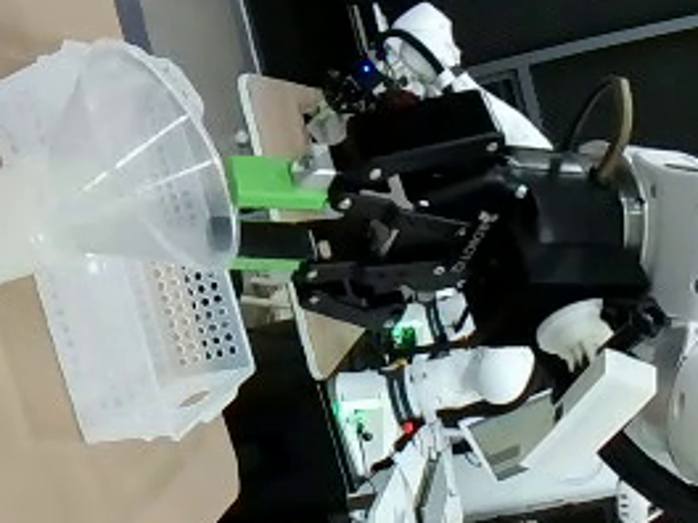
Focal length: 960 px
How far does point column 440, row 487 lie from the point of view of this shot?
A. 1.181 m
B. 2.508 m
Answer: B
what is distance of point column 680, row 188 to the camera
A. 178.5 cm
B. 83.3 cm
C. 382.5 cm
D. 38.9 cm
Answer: D
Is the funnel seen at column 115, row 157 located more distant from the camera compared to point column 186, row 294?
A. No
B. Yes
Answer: A
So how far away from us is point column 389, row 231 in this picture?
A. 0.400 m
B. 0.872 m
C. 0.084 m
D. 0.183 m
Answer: A
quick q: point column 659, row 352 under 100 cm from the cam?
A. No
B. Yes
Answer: B
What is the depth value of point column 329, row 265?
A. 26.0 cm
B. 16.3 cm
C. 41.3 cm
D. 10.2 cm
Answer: C
